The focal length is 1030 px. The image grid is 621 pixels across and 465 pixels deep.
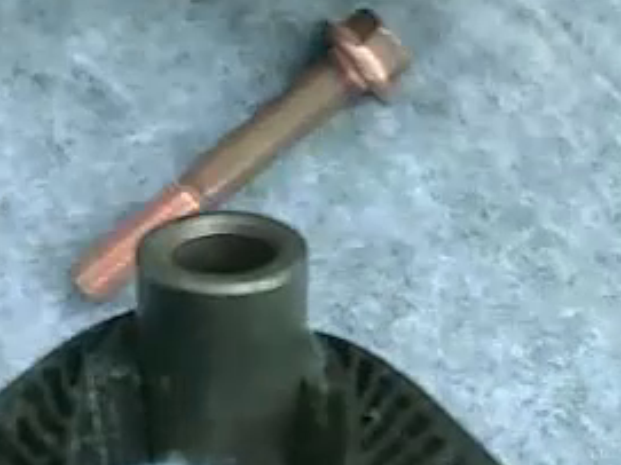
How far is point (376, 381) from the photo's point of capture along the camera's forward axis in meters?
0.116

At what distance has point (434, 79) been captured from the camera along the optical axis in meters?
0.204

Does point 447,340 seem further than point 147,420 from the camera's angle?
Yes

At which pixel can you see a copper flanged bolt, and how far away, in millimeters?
[250, 154], 193 millimeters

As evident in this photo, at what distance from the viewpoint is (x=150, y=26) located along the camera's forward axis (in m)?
0.197

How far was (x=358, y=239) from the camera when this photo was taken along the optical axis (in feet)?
0.672

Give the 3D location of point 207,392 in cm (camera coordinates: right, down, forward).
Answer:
(-1.1, 1.7, 11.0)

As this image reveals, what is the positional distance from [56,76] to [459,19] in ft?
0.262

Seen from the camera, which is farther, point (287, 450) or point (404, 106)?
point (404, 106)

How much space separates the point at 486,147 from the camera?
0.206m

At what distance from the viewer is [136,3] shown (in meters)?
0.197

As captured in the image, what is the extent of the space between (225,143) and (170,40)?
2.4 centimetres

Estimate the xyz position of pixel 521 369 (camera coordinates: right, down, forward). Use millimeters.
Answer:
(42, 27, 211)

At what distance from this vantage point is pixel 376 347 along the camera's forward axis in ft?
0.679

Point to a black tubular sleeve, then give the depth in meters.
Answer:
(221, 296), 0.106 meters

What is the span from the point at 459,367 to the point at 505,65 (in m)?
0.061

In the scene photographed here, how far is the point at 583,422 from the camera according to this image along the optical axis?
0.213 metres
